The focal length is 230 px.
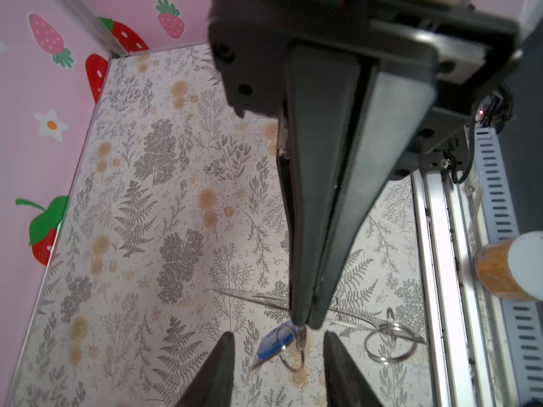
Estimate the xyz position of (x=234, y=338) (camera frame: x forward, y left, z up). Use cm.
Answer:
(36.2, 5.8, -20.5)

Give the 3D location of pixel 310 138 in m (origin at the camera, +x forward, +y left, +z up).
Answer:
(0.067, -0.012, 0.018)

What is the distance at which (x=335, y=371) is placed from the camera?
2.81 inches

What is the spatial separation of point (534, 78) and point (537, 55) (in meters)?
0.045

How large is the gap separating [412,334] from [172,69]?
71.0cm

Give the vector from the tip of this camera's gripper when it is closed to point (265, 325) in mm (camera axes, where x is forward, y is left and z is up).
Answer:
(266, 12, -128)

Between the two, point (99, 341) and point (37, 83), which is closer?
point (99, 341)

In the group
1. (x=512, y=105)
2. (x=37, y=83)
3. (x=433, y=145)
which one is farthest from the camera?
(x=37, y=83)

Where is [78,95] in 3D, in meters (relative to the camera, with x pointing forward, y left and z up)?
(0.602, 0.477, 0.251)

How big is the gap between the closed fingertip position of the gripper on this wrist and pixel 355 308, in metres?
0.290

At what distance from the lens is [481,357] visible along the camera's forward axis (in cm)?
28.0

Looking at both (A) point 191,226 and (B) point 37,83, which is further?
(B) point 37,83

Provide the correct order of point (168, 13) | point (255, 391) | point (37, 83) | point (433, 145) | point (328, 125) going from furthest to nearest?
point (168, 13), point (37, 83), point (255, 391), point (433, 145), point (328, 125)

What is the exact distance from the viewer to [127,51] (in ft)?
2.308

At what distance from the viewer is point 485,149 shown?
35.6 centimetres

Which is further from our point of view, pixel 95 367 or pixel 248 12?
pixel 95 367

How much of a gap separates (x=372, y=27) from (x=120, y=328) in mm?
526

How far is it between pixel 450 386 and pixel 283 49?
0.415 m

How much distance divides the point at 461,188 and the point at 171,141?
55.4 centimetres

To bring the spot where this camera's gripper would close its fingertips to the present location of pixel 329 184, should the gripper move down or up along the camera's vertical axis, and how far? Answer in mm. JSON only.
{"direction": "up", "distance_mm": 60}

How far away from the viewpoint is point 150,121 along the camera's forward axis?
55.0 centimetres

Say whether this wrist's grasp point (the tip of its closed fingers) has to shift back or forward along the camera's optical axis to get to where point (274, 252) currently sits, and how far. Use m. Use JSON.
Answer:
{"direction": "forward", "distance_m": 0.297}

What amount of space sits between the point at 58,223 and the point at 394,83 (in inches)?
28.09

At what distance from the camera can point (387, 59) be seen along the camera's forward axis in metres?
0.064

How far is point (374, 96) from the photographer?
0.212ft

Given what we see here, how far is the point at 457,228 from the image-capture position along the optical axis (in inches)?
13.11

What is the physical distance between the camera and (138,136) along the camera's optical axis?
0.544m
